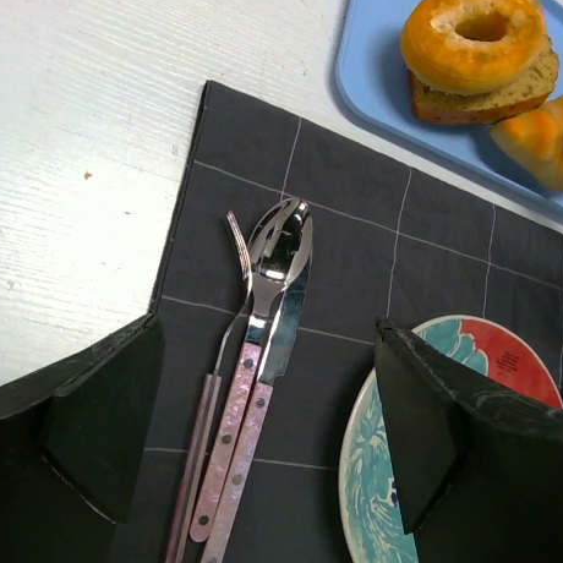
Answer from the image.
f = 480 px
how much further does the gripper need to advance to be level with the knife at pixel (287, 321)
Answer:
Roughly 9.2 cm ahead of the tips.
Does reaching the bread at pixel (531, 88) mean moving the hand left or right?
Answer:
Confirmed: right.
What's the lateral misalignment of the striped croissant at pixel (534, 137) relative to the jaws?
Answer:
Roughly 20.1 cm right.
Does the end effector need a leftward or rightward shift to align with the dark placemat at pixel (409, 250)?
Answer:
Confirmed: right.
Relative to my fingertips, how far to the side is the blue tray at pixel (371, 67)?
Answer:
It's 7.2 cm right.
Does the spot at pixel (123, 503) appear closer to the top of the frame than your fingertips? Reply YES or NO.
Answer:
NO.
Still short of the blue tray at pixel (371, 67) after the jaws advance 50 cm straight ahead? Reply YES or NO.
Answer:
NO
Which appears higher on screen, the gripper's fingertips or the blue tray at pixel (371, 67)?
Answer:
In the picture, the blue tray at pixel (371, 67) appears higher than the gripper's fingertips.
